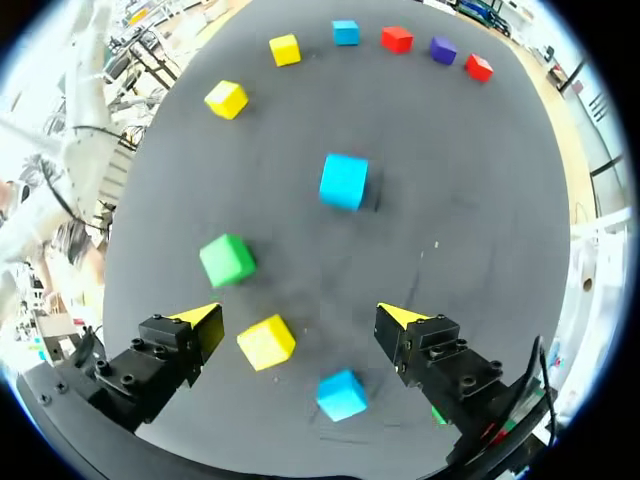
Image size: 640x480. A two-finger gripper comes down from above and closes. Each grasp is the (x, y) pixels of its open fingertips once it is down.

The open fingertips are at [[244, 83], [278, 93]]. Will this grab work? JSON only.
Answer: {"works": false, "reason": "misses"}

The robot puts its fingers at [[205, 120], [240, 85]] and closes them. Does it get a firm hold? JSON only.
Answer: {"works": true}

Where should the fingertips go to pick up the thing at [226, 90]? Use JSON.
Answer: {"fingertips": [[208, 111], [249, 91]]}

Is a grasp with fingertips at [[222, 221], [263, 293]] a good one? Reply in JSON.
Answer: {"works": true}

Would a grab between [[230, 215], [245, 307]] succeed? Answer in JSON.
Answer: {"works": true}

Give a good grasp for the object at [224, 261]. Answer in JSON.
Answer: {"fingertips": [[221, 221], [246, 303]]}

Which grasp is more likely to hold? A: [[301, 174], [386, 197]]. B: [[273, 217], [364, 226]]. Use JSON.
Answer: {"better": "A", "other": "slips"}

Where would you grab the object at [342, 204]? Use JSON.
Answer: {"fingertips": [[312, 181], [375, 193]]}

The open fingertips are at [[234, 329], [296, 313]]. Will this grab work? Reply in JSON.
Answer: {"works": true}

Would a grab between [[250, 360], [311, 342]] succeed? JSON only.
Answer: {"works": true}

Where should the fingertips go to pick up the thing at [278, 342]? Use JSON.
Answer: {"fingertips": [[252, 300], [293, 370]]}

